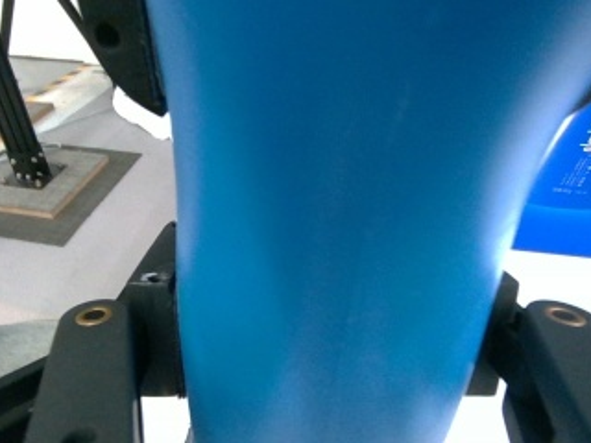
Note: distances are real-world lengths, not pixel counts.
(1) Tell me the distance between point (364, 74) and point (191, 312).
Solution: 1.8 inches
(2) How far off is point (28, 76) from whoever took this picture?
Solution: 92.0 inches
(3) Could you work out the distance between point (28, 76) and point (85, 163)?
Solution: 50.9 inches
